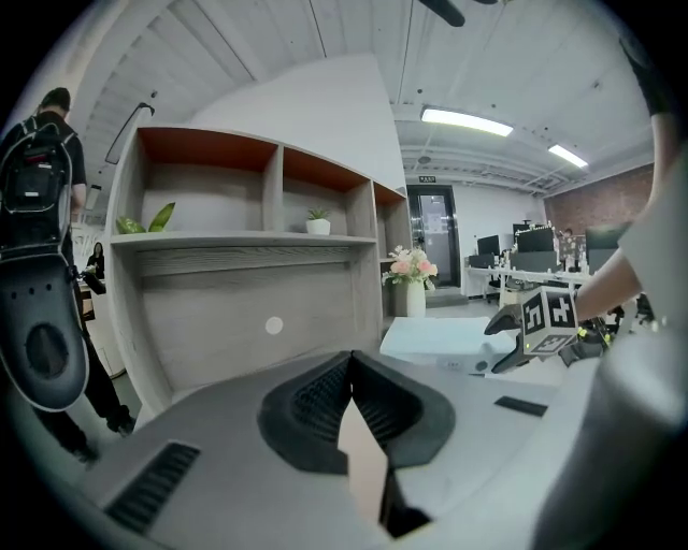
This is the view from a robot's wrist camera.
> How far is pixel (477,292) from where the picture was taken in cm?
304.5cm
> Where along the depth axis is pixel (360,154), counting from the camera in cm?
66.9cm
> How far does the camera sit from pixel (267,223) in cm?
35.7cm
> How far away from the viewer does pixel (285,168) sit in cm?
38.2cm
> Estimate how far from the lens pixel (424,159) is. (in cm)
204.7cm
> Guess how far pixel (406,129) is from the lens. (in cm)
173.3cm
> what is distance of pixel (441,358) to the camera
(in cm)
30.5cm
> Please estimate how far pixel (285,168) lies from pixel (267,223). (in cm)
17.2cm
